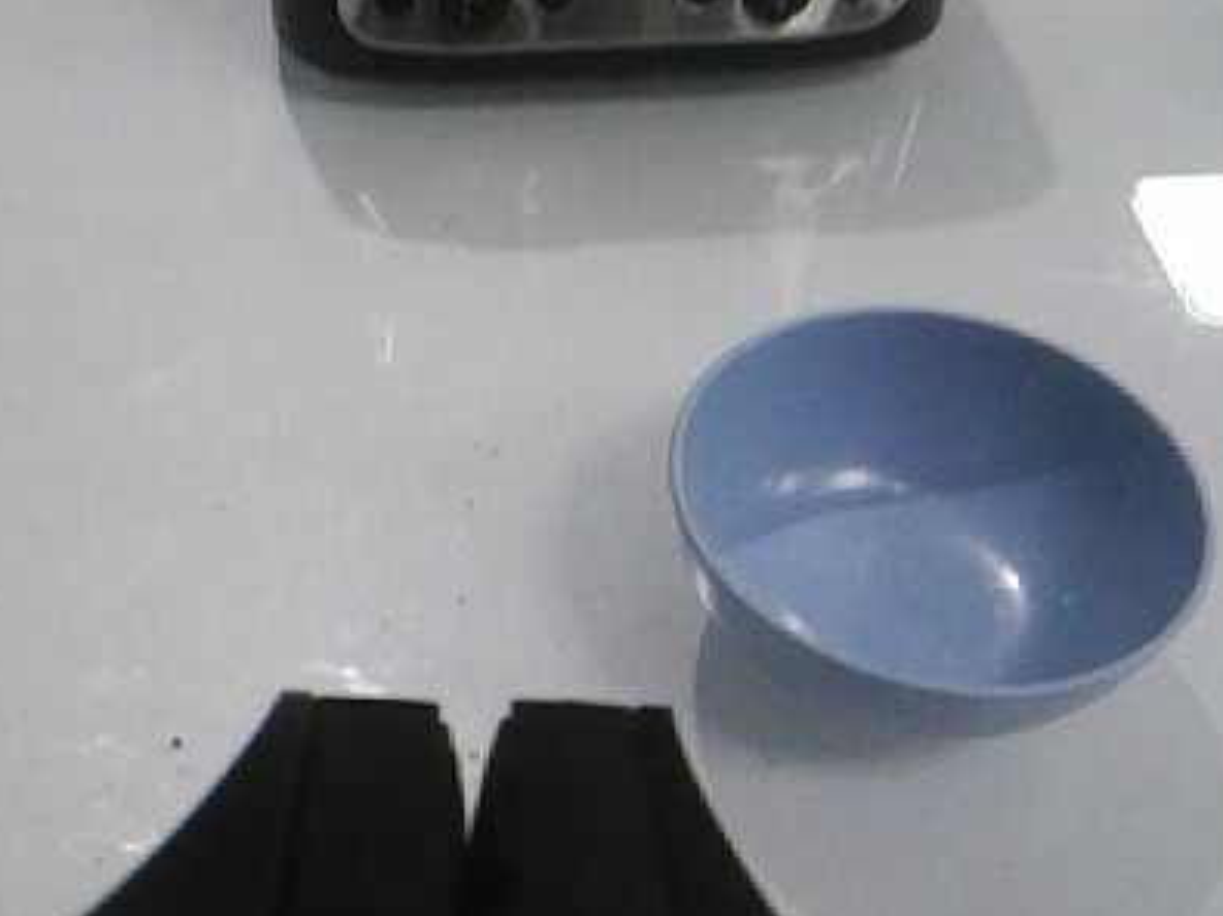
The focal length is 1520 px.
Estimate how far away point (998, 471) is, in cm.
43.9
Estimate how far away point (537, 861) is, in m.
0.093
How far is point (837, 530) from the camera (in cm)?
44.3
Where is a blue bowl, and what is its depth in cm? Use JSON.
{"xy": [924, 502], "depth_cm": 44.7}
